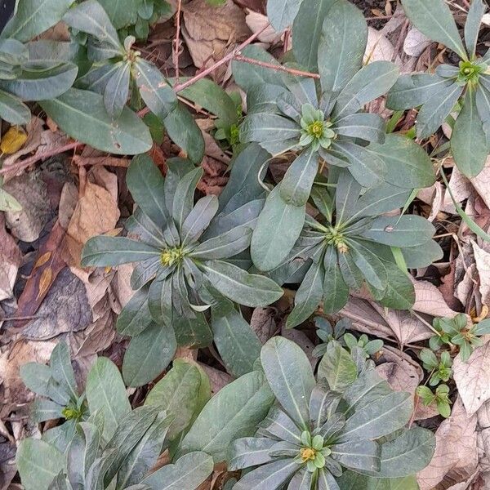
Q1. Depth reading at the surface at (465, 119)? Answer in a sentence.
A1. I'd estimate 57.8 cm.

Q2. I'm trying to tell which is farther from the camera, the thin twig at pixel (220, 62) or the surface at (206, 47). Answer in a sentence.
A2. The farther one is the surface at (206, 47).

Q3. For the log: distance between the dry stick at pixel (276, 67) and the thin twig at pixel (220, 62)? Tell me briefly.
A3. About 4.0 cm, straight-line.

Q4. How far away from the viewer does the green leaf at pixel (97, 123) sit? Tell me briefly.
A4. Close to 55.5 cm.

Q5. In terms of distance from the camera, does the surface at (390, 240) exceed the surface at (374, 420)? Yes or no?
A5. yes

Q6. How far is the surface at (206, 47) located from the green leaf at pixel (97, 123)? Tell me briefly.
A6. Close to 16.3 cm.

Q7. Looking at this photo, what's the depth of the dry stick at pixel (276, 67)? Answer in a sentence.
A7. It's about 57.5 cm away.

Q8. Work out how far the surface at (465, 119) is from the surface at (390, 240). Tell me briefly.
A8. About 10.1 cm, straight-line.

